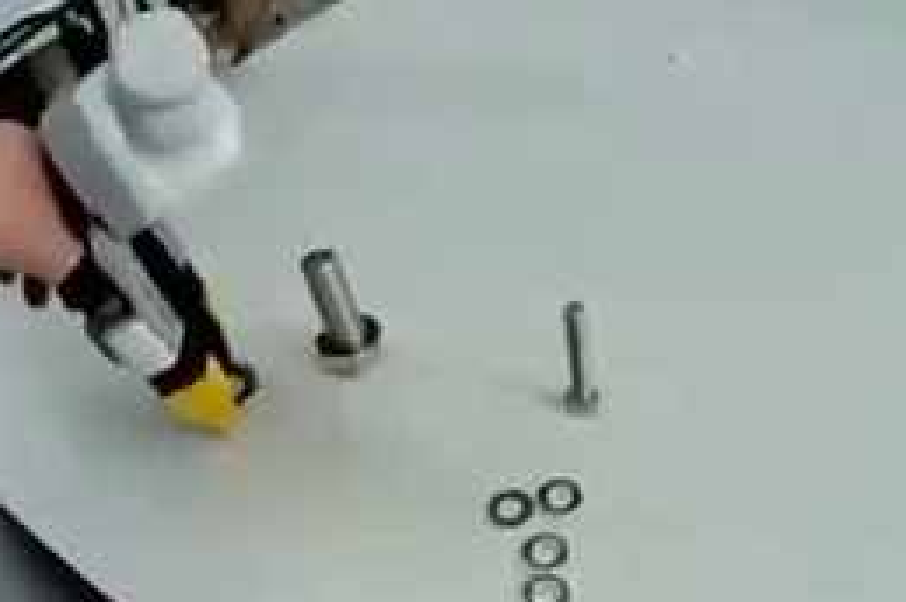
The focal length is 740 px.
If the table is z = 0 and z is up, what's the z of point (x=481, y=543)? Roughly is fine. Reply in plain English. Measured up from the table, point (x=481, y=543) is at 0 mm.
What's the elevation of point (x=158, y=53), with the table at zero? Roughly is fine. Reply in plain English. Relative to the table, the height of point (x=158, y=53) is 196 mm.
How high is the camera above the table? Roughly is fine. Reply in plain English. The lens's height over the table is 267 mm.
